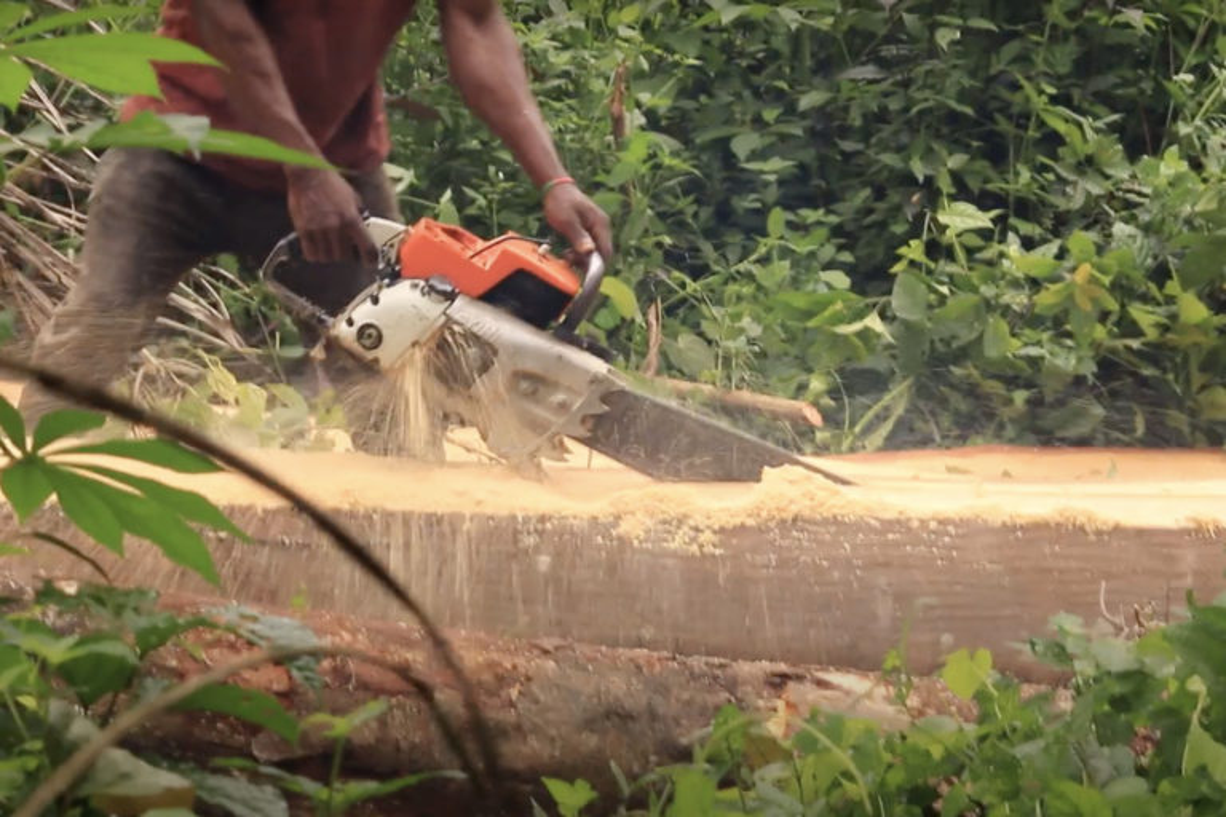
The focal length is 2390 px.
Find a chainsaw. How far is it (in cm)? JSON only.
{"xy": [510, 350], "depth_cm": 346.7}
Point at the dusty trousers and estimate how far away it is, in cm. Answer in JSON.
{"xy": [155, 257], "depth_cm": 323.5}
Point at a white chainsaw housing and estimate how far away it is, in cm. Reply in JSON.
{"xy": [505, 375], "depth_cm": 347.1}
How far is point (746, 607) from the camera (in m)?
3.23
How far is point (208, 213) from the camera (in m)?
3.18
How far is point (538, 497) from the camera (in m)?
3.33
